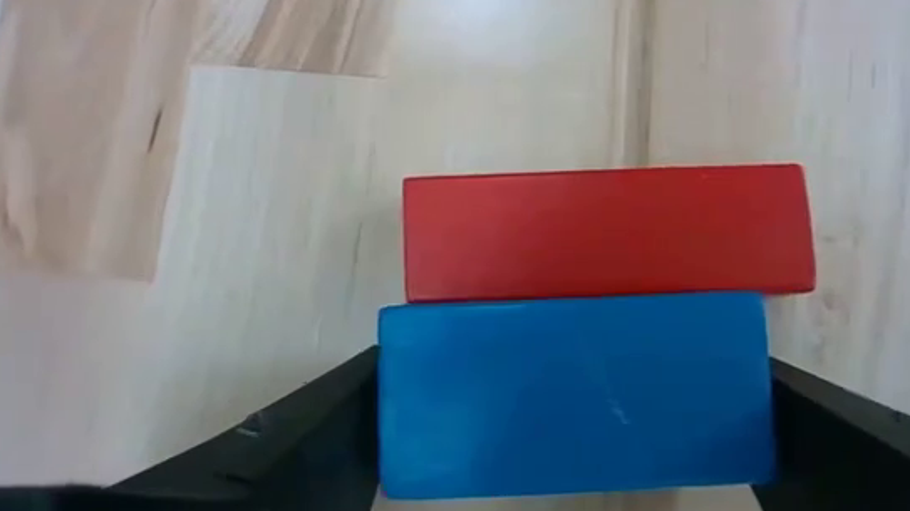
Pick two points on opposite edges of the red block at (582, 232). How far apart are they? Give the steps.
True size ~ 7.5 cm
Opposite edges: (403, 237), (811, 227)
Size in the image = sqrt((811 - 403)**2 + (237 - 227)**2) = 408 px
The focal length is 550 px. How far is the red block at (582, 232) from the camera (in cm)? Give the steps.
Distance from the camera = focal length * true size / size in the image = 550 * 7.5 / 408 = 10.1 cm
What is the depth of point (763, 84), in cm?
12.0
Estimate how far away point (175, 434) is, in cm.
10.8
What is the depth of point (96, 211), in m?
0.11
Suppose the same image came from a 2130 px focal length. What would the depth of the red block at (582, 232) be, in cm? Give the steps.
Distance from the camera = focal length * true size / size in the image = 2130 * 7.5 / 408 = 39.2 cm
